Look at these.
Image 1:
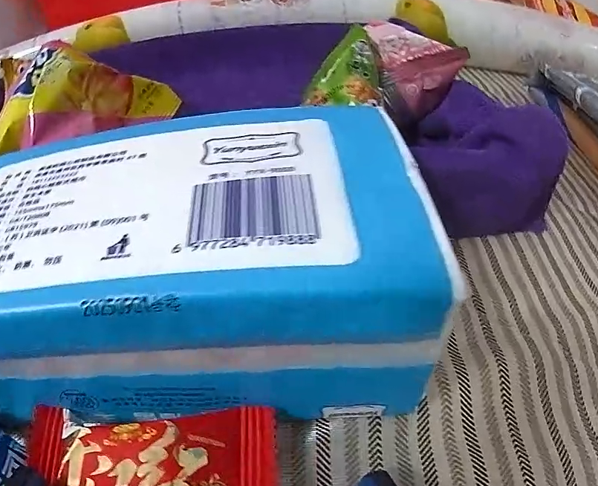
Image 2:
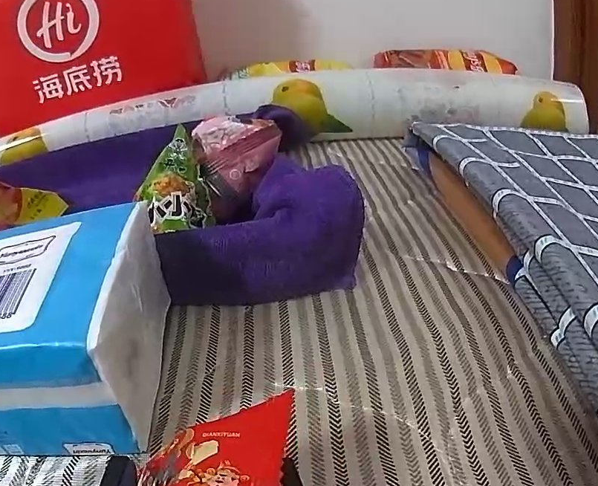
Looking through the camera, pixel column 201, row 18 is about 481 mm away.
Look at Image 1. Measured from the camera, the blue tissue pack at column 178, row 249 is 100 mm away.
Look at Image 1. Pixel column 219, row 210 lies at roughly 109 mm from the camera.
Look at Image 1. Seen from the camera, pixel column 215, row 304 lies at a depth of 93 mm.
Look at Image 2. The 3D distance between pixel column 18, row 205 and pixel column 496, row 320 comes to 289 mm.
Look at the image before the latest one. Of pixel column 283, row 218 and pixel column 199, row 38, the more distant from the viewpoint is pixel column 199, row 38.
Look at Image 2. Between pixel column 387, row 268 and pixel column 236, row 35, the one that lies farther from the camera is pixel column 236, row 35.
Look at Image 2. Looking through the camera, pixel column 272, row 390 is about 165 mm away.
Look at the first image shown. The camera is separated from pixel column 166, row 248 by 101 mm.
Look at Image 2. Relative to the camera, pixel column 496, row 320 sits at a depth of 196 mm.
